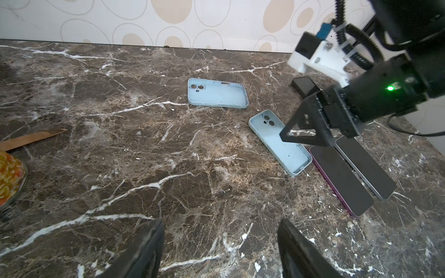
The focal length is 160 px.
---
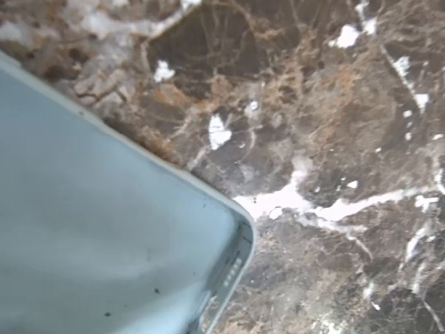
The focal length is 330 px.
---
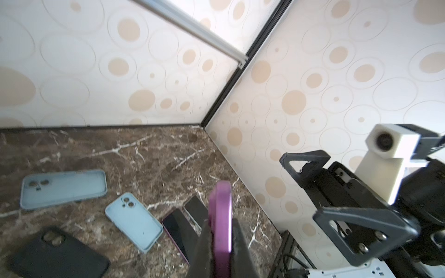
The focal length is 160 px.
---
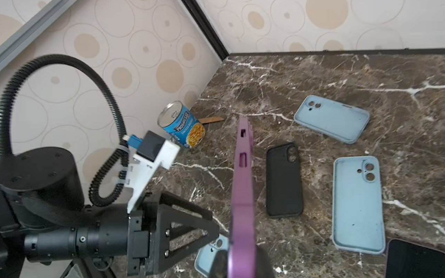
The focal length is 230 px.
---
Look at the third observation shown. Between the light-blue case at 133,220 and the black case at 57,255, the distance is 144 mm.
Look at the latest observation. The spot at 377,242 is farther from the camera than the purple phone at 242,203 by 251 mm.
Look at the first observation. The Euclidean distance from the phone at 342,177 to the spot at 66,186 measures 497 mm.
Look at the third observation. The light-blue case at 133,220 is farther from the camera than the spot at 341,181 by 195 mm.
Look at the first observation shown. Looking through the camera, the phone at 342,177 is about 332 mm away.
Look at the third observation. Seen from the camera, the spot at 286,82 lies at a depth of 720 mm.
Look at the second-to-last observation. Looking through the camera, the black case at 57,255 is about 309 mm away.
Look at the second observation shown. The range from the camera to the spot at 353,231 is 154 mm.
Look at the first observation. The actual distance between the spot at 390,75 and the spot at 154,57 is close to 454 mm.
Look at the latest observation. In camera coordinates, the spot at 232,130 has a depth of 641 mm.
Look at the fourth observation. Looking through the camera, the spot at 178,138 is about 659 mm away.
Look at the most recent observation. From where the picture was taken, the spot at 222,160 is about 606 mm away.
